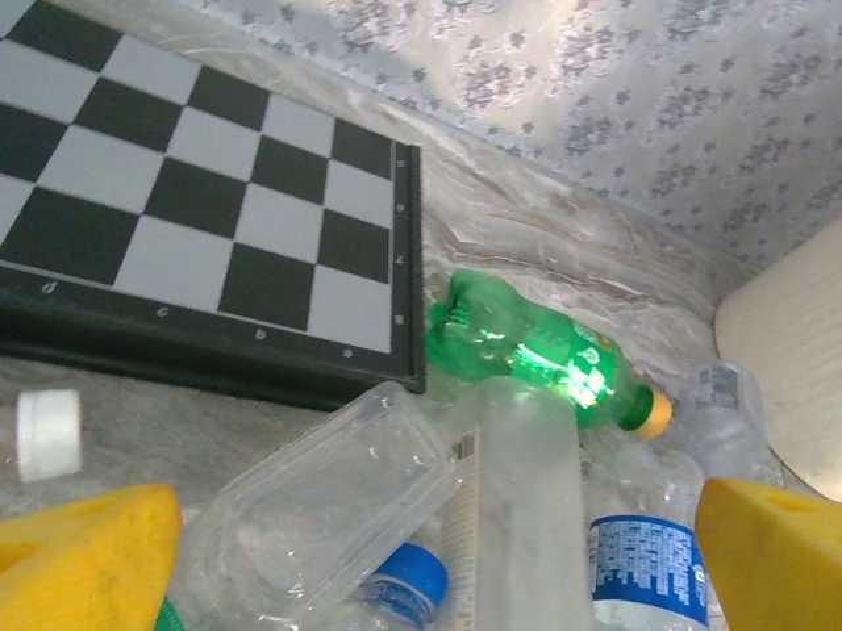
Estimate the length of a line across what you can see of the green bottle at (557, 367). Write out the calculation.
Real span ≈ 16.2 cm
Edge pixels: (433, 305), (667, 422)
Apparent span = √((667 − 433)² + (422 − 305)²) = 262 px
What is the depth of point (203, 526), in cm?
16.9
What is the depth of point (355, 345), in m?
0.242
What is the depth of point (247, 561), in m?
0.165
